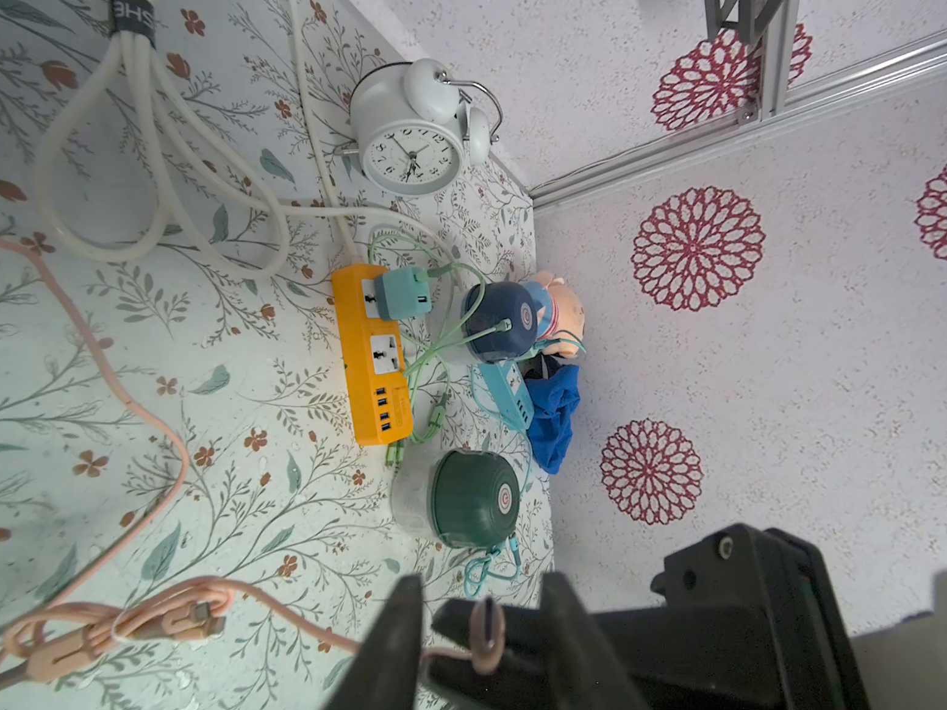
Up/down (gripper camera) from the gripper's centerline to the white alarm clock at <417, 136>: Up
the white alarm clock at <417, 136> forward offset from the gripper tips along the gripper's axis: 0.34 m
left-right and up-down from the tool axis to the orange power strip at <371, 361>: 0.11 m to the left, then 0.08 m down
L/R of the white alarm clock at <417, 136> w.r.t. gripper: Left
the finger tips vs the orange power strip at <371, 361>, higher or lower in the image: Lower
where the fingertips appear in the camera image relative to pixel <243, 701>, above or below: Above
